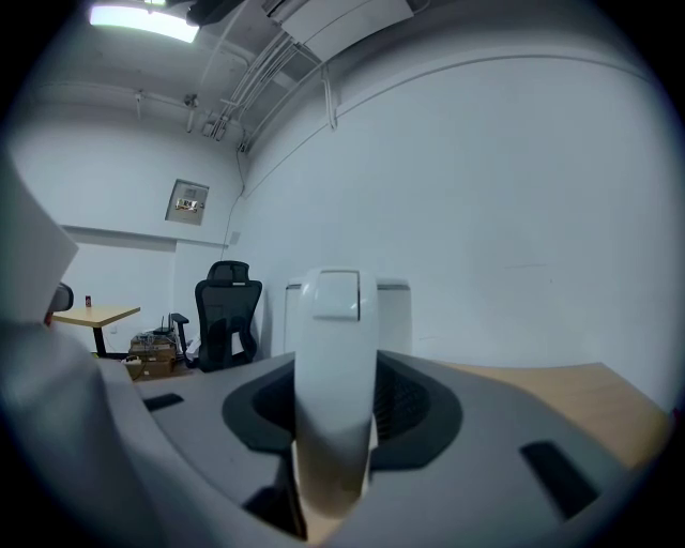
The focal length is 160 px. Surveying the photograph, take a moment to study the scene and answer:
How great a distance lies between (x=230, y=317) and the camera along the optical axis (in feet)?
3.170

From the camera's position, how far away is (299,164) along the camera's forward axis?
1.029 metres

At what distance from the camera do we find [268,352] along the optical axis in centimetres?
119.4

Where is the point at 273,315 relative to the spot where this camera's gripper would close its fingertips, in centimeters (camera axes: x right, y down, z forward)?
(-51.4, 25.1, 102.5)

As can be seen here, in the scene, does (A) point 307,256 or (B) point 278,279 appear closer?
(A) point 307,256

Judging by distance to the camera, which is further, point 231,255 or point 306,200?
point 231,255

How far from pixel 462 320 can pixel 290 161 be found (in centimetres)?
149.3

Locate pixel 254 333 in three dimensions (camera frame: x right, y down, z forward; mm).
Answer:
(-845, 560, 1374)

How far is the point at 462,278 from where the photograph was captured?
1.440ft

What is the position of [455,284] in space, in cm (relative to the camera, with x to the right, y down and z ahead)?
(35.4, 3.1, 45.3)

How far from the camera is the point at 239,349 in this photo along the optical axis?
945 millimetres

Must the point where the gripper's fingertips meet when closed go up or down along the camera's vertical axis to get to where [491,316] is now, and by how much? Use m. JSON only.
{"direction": "down", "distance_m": 0.073}

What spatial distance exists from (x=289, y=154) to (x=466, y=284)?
1.510 m

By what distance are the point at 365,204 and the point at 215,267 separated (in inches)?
37.39

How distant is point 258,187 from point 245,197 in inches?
16.15

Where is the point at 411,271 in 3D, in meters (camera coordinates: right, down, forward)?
(0.239, -0.011, 0.545)

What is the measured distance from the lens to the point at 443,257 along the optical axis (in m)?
0.478

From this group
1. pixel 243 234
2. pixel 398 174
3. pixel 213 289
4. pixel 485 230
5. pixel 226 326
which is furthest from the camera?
pixel 243 234

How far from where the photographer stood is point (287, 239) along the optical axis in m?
1.040

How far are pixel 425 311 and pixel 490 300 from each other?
0.211m

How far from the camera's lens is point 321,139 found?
896mm

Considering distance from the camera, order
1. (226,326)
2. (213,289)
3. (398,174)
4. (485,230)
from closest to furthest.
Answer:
(485,230), (398,174), (213,289), (226,326)

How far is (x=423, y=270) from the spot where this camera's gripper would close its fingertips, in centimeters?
50.4

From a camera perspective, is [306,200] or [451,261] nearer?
[451,261]

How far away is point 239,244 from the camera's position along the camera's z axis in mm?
1721

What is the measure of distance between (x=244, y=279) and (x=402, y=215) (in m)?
1.049

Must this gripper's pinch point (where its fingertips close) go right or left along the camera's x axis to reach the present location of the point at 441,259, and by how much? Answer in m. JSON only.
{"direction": "right", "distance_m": 0.327}
